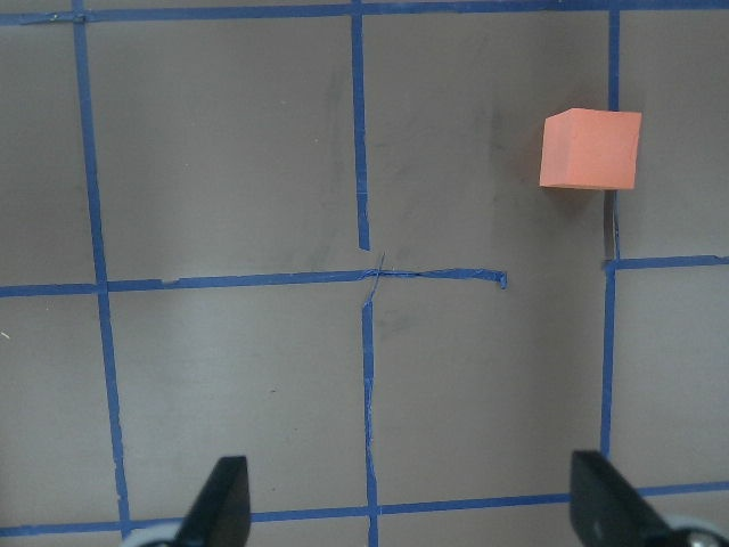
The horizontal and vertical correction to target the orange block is 172 millimeters to the right and 136 millimeters up.
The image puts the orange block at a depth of 441 millimeters.
